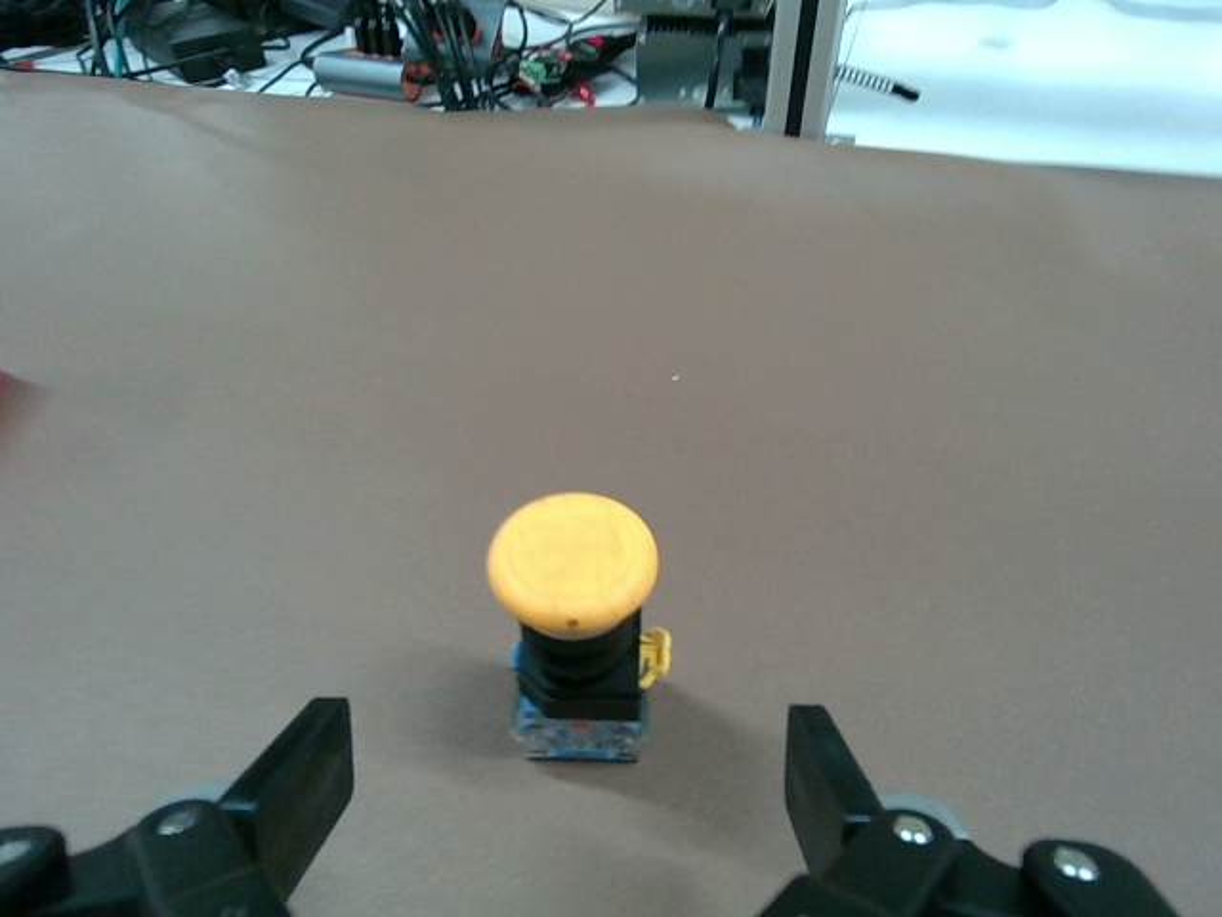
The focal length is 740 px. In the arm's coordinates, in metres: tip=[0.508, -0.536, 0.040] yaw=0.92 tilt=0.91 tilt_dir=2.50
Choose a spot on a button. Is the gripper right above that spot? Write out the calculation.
Button: pixel (573, 597)
Spot straight below the gripper: (582, 824)
Error right in the image ≈ 0.001 m
Error up in the image ≈ 0.020 m
Image right, in the arm's axes = (cos(yaw), sin(yaw)) = (cos(0.92), sin(0.92)) = (0.606, 0.796)
Image up, in the arm's axes = (-sin(yaw), cos(yaw)) = (-0.796, 0.606)
Move = error right * image right + error up * image up = 0.001 * (0.606, 0.796) + 0.020 * (-0.796, 0.606) = (-0.015, 0.013) m
New position = tip + move = (0.508, -0.536) + (-0.015, 0.013) = (0.493, -0.523) m
Distance to move = sqrt((-0.015)^2 + 0.013^2) = 0.01985 m
Lined up (within 0.02 m)? 0.01985 < 0.02, so yes
